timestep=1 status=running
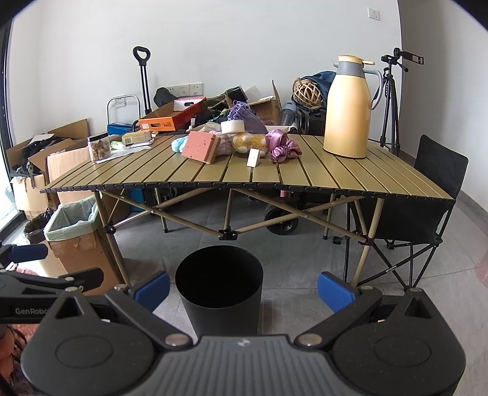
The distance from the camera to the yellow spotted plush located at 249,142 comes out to 22 inches.
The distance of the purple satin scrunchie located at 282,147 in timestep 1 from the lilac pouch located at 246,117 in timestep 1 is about 5 inches.
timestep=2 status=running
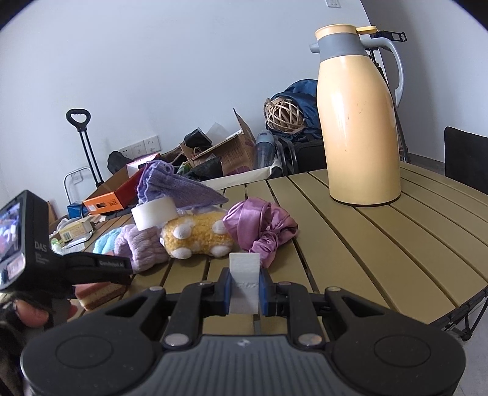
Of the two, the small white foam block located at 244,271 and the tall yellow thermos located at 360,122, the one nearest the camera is the small white foam block.
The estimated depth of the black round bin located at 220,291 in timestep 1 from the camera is 28 inches.
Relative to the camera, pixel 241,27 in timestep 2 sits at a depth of 35 inches.
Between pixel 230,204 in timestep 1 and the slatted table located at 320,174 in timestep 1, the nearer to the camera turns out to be the slatted table located at 320,174 in timestep 1.
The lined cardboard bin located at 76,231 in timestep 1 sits 24 inches from the camera.
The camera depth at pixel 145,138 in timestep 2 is 44 inches.
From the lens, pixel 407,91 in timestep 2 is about 49 inches away.
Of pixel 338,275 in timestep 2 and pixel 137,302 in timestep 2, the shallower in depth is pixel 137,302 in timestep 2.
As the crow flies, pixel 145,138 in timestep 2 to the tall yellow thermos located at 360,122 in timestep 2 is 45 inches.
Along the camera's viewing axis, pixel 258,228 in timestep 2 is 9 inches out.
